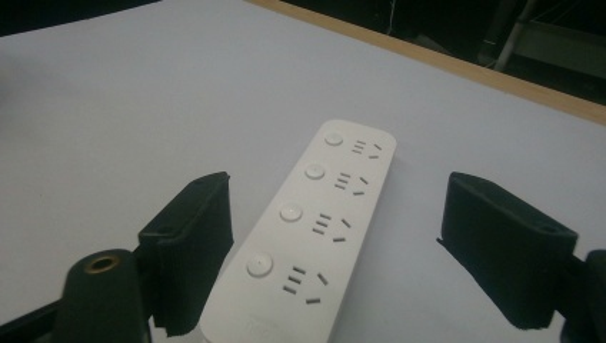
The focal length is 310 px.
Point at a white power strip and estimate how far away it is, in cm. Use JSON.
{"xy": [280, 286], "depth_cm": 16.9}
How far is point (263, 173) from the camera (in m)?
0.28
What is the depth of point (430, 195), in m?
0.27
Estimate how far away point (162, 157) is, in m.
0.29
